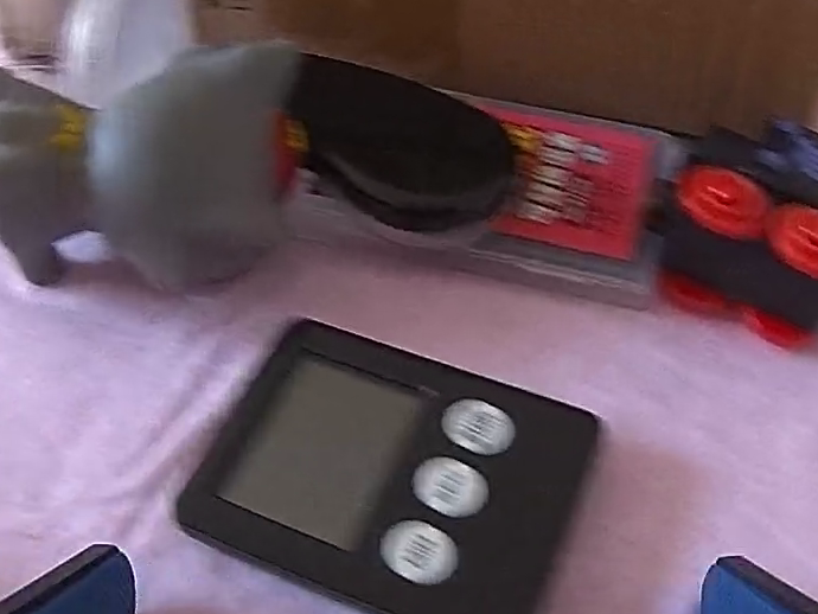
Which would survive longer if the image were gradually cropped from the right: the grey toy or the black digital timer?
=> the grey toy
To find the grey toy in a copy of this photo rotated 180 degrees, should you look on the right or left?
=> right
